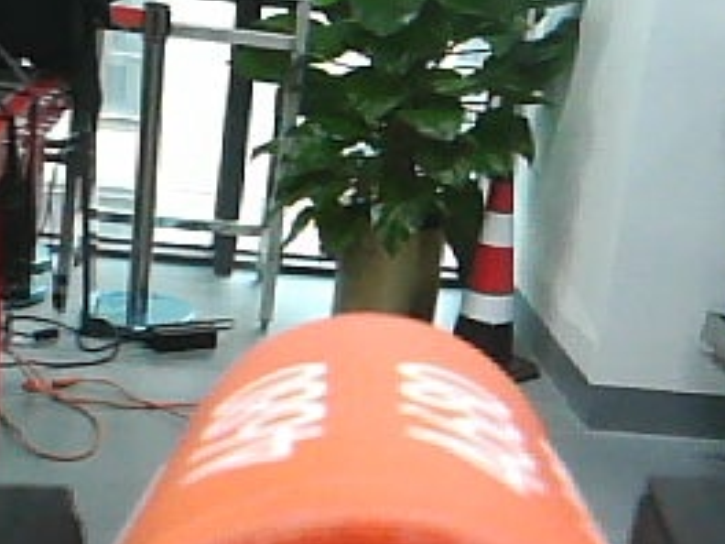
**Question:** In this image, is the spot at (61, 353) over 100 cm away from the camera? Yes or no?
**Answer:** Yes

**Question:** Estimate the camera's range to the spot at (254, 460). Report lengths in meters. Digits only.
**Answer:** 0.106

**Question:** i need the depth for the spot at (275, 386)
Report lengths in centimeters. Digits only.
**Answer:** 12.7

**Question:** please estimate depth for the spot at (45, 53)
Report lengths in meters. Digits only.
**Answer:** 2.515

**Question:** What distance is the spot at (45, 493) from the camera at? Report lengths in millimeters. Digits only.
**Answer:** 114

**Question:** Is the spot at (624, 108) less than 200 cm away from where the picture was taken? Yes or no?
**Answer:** No

